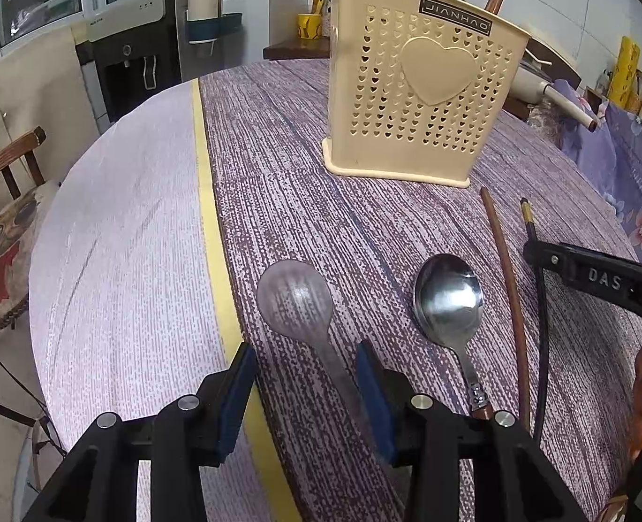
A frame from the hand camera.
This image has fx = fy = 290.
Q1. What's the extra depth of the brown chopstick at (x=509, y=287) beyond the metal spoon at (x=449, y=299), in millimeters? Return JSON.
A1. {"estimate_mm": 29}

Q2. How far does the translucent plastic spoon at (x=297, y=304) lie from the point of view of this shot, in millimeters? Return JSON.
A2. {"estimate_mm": 143}

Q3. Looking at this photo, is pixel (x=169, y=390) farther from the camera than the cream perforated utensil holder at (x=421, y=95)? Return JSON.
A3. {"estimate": false}

